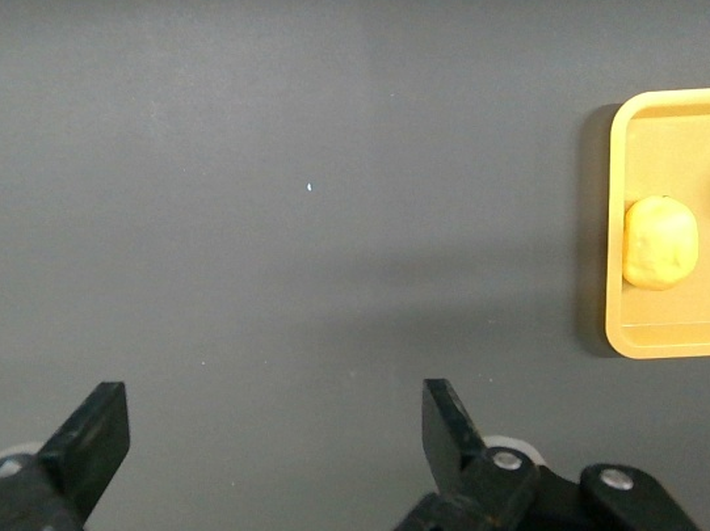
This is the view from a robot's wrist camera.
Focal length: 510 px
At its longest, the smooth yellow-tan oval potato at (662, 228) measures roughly 89 mm.
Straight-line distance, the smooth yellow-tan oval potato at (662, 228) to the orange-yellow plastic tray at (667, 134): 104 mm.
